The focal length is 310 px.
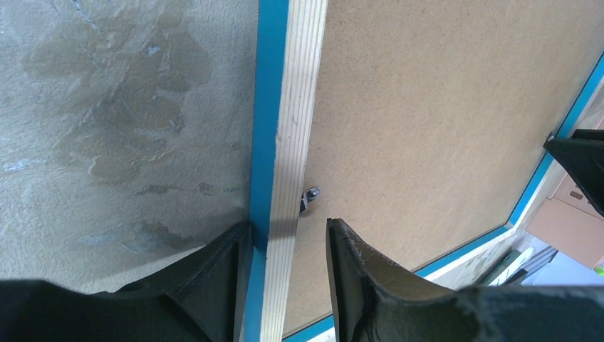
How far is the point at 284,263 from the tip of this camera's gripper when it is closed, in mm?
19

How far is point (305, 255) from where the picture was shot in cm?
17.9

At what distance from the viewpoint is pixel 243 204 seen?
0.14 metres

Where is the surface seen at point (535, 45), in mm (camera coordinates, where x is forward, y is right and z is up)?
(208, 158, 88)

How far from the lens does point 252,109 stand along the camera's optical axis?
12.2cm

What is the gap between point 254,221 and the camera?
14.3 cm

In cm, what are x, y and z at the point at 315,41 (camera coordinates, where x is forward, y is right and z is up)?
(10.4, 0.3, 4.5)

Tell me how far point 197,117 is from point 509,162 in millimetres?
290

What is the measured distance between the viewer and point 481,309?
31 millimetres

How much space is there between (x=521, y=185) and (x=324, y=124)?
12.25 inches

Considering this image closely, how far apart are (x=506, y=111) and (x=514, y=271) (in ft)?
1.37

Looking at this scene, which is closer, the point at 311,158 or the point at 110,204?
the point at 110,204

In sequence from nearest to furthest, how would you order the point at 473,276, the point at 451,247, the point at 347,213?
the point at 347,213
the point at 451,247
the point at 473,276

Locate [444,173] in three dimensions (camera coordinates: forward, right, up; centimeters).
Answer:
(22.5, 10.2, 0.0)

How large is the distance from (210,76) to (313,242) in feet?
0.36

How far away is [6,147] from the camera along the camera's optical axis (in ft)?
0.28

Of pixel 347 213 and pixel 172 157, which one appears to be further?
pixel 347 213

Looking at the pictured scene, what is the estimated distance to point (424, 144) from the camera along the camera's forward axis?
19.1 centimetres

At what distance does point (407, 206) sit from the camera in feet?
0.71

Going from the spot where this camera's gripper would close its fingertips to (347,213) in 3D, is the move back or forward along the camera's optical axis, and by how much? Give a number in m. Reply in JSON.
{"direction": "forward", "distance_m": 0.034}

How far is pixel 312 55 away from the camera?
4.16 inches

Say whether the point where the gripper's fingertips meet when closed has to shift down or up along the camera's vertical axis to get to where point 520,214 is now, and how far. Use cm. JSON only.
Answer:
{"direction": "down", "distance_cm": 2.4}

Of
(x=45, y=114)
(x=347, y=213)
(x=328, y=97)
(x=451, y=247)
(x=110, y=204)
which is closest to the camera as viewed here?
(x=45, y=114)

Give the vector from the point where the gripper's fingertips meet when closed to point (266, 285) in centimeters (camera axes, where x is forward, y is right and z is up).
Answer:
(0.2, -1.2, -3.0)

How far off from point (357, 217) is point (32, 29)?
6.50 inches

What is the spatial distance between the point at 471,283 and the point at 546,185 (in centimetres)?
17.4
